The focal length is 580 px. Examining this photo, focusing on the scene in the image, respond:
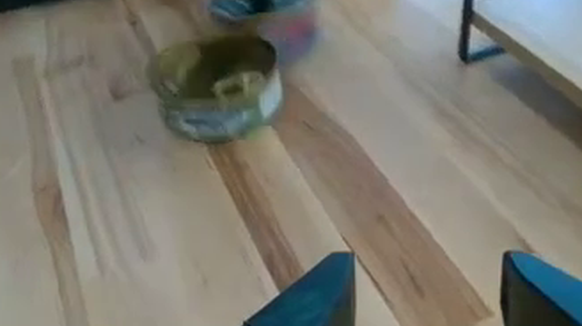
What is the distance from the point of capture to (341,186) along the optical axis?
34.7 centimetres

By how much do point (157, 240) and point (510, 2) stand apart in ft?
0.964

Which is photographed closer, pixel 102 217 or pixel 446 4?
pixel 102 217

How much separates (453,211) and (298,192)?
0.301ft

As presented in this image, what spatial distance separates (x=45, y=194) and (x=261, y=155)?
129 mm

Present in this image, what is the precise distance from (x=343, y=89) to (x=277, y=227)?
0.137 meters

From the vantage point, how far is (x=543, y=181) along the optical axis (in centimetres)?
33.1

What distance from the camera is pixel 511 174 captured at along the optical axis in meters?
0.339

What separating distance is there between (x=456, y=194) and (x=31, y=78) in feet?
1.087

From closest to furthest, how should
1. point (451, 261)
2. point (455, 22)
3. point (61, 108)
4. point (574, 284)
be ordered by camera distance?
point (574, 284) < point (451, 261) < point (61, 108) < point (455, 22)

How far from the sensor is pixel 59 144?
0.405 meters

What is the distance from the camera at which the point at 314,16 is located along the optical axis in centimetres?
50.3

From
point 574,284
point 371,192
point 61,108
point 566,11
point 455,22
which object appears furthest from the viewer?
point 455,22

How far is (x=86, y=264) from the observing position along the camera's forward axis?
0.323m

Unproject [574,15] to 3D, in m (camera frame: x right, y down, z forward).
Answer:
(0.202, -0.107, 0.388)

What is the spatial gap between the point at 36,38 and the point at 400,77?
0.305 meters

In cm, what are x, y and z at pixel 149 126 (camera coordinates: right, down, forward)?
(-9.3, -2.4, 40.9)

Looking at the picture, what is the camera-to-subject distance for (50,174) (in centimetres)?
38.2

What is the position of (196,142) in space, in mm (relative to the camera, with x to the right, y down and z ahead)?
(-60, -13, 391)

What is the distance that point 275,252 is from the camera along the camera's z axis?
1.032 feet

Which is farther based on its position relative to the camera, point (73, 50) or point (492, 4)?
point (73, 50)

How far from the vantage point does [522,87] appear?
403 mm
